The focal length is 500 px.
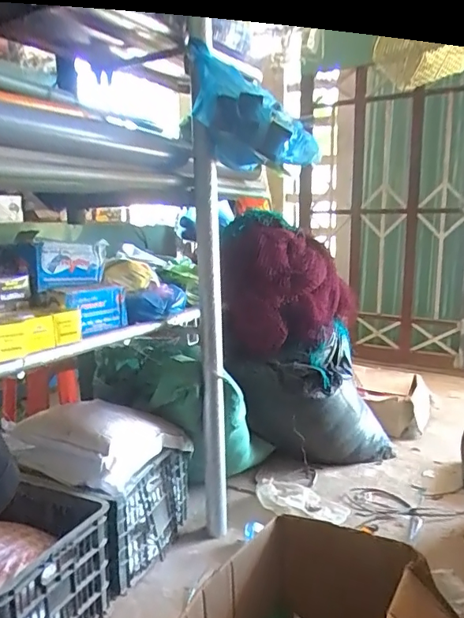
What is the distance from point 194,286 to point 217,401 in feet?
1.178

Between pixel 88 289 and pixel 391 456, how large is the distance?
1308 millimetres

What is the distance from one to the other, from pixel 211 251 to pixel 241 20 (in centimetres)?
66.2

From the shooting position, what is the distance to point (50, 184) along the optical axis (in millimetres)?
1123

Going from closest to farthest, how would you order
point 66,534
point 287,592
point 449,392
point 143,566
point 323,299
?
point 287,592 < point 66,534 < point 143,566 < point 323,299 < point 449,392

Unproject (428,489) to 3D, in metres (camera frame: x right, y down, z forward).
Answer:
(0.661, 0.605, 1.670)

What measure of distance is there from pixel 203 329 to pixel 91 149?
1.802ft

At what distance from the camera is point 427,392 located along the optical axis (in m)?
2.256

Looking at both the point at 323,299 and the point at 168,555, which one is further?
the point at 323,299

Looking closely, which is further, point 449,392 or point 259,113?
point 449,392

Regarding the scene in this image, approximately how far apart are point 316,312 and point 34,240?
0.870m

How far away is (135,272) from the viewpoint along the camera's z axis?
1.427 m

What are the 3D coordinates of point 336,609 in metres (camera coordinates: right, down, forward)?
(0.190, 0.546, 0.903)

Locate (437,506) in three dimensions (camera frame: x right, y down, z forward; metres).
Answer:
(0.639, 0.615, 1.547)

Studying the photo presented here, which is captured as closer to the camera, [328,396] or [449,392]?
[328,396]

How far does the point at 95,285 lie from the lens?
1232mm

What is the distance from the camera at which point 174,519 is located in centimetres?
142.3

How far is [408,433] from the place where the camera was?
2.052 metres

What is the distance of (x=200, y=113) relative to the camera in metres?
1.188

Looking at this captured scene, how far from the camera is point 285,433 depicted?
5.595 feet

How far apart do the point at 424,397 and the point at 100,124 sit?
1.786 m

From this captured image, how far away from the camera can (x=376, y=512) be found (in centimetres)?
153.5

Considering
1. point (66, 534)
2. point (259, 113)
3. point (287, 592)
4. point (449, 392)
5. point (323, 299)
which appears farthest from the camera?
point (449, 392)
